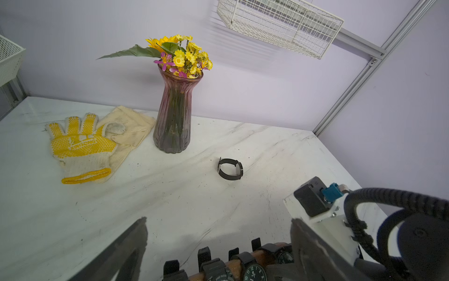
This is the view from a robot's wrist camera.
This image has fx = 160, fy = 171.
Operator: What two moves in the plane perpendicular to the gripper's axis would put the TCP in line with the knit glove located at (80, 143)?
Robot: Left 0.313 m, down 0.079 m.
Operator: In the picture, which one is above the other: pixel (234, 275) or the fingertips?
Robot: The fingertips.
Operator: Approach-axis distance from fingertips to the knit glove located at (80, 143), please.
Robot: Approximately 0.246 m.
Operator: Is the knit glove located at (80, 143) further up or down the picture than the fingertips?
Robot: Up.
